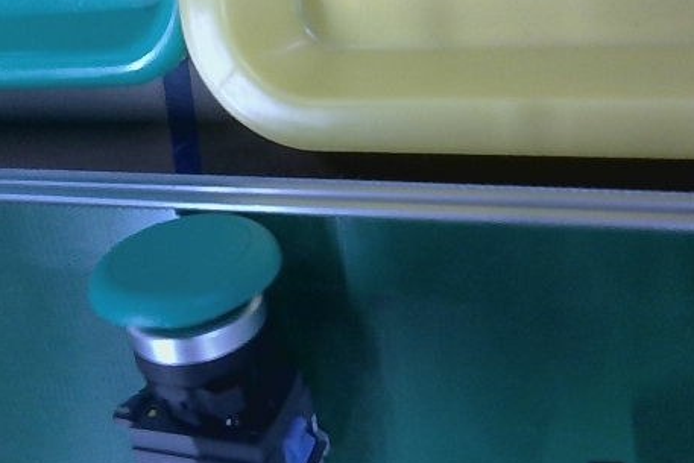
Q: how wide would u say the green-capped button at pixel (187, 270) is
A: About 41 millimetres, judging by the image.
